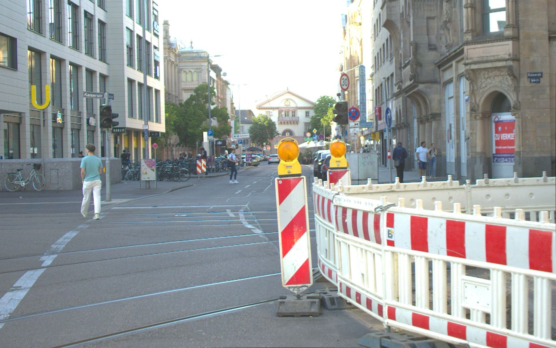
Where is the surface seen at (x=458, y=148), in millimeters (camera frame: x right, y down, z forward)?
(8215, -987, 44735)

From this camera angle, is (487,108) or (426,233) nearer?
(426,233)

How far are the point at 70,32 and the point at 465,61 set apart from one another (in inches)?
1394

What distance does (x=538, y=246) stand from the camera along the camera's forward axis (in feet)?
20.3

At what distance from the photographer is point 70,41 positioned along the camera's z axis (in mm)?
67089

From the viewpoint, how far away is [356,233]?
29.6 ft

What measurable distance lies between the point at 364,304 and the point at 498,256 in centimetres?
313

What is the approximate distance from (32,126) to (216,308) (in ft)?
168

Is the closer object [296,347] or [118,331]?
[296,347]

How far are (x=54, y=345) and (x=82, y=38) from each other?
67543 millimetres

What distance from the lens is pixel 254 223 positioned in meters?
19.8

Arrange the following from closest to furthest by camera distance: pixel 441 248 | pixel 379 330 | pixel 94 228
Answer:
pixel 441 248 < pixel 379 330 < pixel 94 228

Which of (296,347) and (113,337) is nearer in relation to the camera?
(296,347)

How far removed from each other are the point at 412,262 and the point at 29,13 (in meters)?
48.7

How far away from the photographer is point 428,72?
4607 cm

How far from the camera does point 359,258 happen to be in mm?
8987

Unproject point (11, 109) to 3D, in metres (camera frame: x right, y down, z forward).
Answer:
(-14.43, -3.30, 54.04)

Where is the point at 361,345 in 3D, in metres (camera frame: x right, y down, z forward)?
(0.65, 1.32, 7.58)

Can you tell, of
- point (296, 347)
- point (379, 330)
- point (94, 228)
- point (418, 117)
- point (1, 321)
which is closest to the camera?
point (296, 347)

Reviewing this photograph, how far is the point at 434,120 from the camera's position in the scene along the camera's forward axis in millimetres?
49013

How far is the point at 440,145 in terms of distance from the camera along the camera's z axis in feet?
143

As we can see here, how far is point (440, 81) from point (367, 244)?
38389 millimetres

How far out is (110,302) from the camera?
9849 mm
